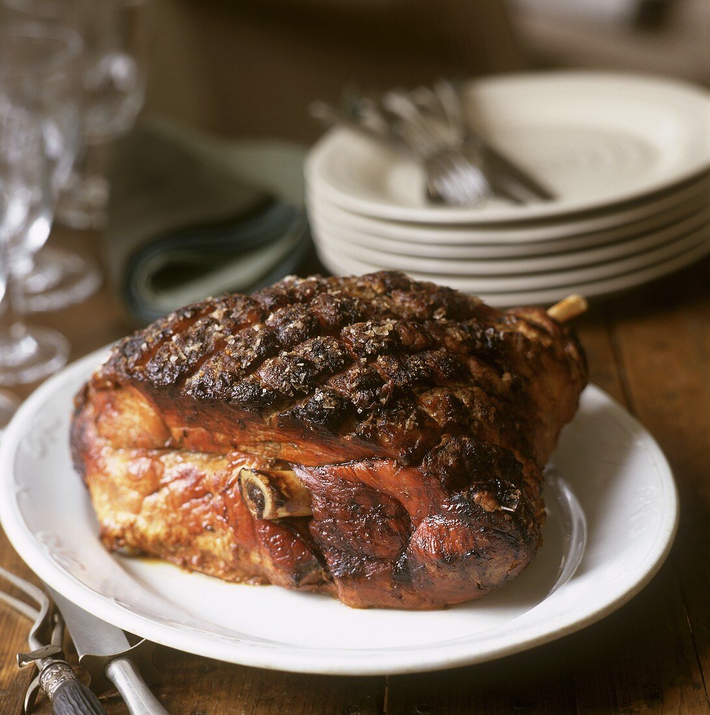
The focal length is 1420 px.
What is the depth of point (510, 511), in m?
0.64
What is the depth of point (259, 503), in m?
0.67
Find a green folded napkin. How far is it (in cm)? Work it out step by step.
Location: (201, 216)
Opposite edges: (106, 240), (302, 190)
Apparent span = sqrt((302 - 106)^2 + (240 - 190)^2) = 202 px
True span ≈ 15.5 cm
Distance from the camera = focal length * true span / apparent span = 1420 * 15.5 / 202 = 109.0 cm
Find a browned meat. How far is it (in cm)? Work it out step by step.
Location: (332, 437)
Opposite edges: (71, 444), (558, 433)
Apparent span = sqrt((558 - 71)^2 + (444 - 433)^2) = 487 px
True span ≈ 23.2 cm
Distance from the camera = focal length * true span / apparent span = 1420 * 23.2 / 487 = 67.6 cm
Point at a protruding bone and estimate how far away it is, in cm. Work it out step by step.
Location: (274, 494)
Opposite edges: (238, 483), (309, 504)
Apparent span = sqrt((309 - 238)^2 + (504 - 483)^2) = 74 px
True span ≈ 3.5 cm
Distance from the camera = focal length * true span / apparent span = 1420 * 3.5 / 74 = 67.2 cm
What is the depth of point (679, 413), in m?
0.87
